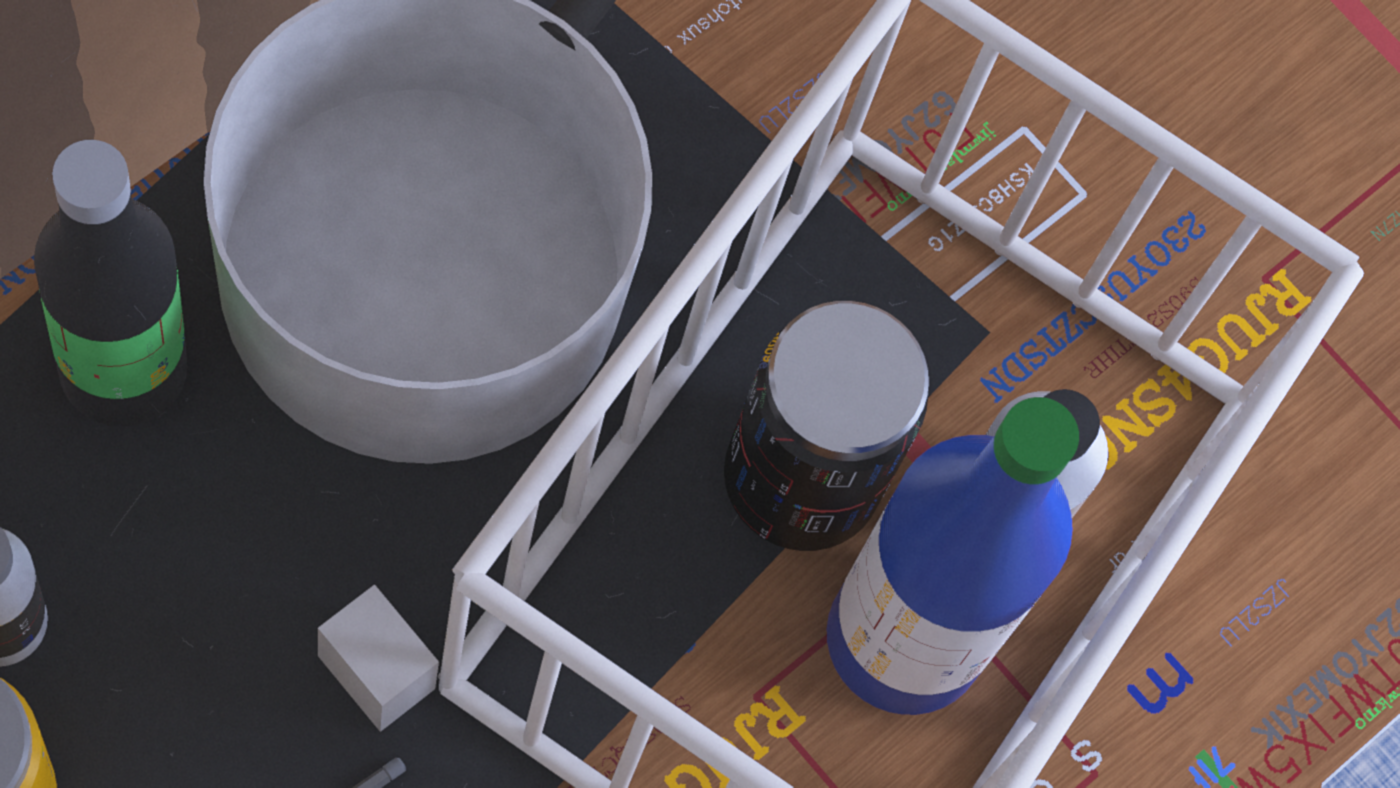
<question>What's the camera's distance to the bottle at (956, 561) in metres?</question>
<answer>About 1.3 m.</answer>
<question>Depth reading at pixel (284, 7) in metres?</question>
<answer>Its depth is about 2.2 m.</answer>
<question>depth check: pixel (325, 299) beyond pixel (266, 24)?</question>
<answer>nope</answer>
